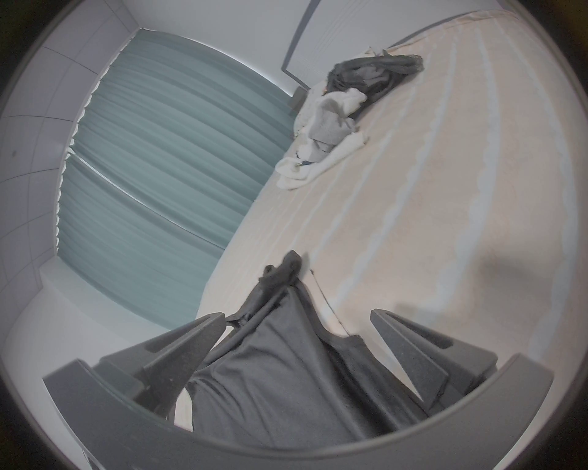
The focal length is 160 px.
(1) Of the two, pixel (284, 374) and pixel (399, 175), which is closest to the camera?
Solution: pixel (284, 374)
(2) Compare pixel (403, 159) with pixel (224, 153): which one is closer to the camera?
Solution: pixel (403, 159)
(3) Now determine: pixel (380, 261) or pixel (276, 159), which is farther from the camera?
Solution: pixel (276, 159)
